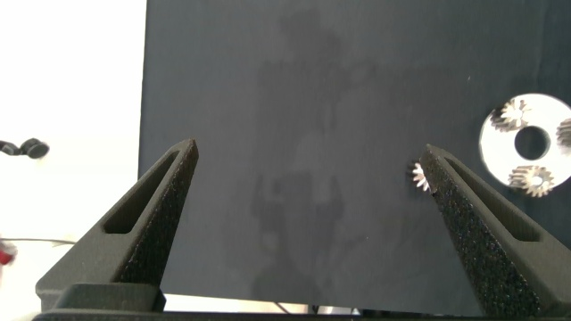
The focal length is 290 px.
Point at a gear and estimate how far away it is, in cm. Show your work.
Location: (530, 177)
Opposite edges: (509, 181), (552, 181)
Apparent size = 552 − 509 = 43 px
Real size ≈ 5.9 cm
Depth = focal length × real size ÷ apparent size = 290 × 5.9 ÷ 43 = 39.8 cm
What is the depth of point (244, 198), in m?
0.444
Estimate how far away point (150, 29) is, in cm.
45.1
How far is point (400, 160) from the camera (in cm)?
43.3
